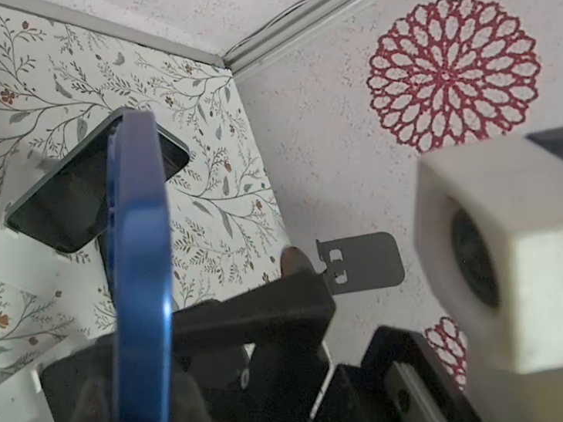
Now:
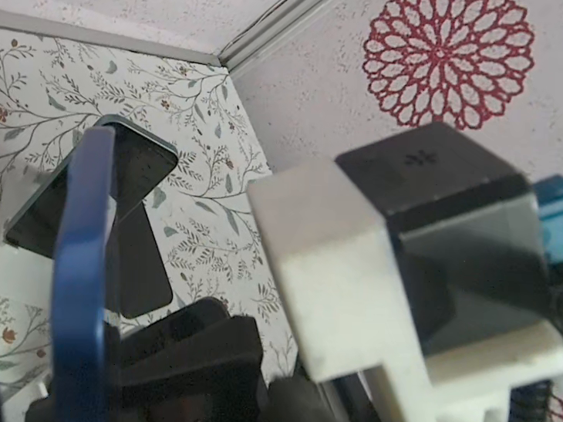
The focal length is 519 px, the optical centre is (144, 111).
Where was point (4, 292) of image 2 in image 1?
[0, 276]
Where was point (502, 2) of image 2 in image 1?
[511, 31]
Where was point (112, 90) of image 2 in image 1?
[118, 82]
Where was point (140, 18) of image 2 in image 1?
[150, 11]
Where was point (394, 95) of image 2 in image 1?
[396, 113]
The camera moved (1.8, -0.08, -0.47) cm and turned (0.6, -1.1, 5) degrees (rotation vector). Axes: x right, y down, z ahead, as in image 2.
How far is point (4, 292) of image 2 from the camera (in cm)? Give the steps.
In image 1: (0, 276)
Lens distortion: small, but non-square pixels can throw off triangulation
Depth by eye: about 41.9 cm
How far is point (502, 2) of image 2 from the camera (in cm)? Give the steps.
In image 1: (511, 31)
Lens distortion: small, but non-square pixels can throw off triangulation
Depth by eye: about 66.6 cm
